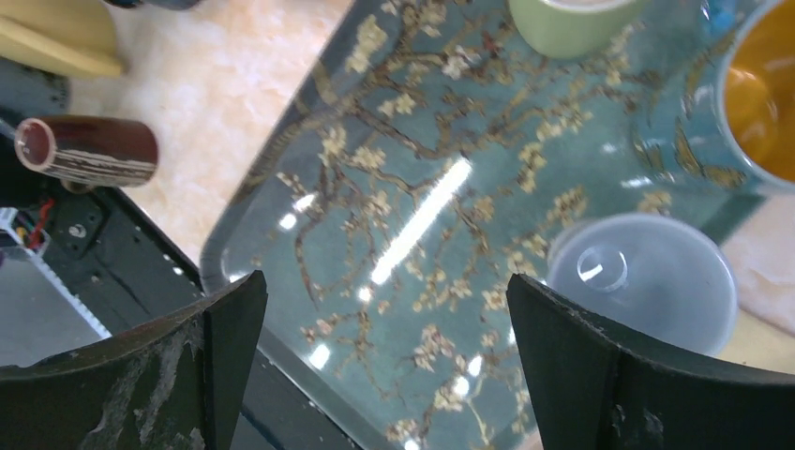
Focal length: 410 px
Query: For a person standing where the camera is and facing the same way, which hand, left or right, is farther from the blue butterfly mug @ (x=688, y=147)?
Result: left
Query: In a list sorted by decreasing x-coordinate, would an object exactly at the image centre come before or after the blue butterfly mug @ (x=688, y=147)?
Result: after
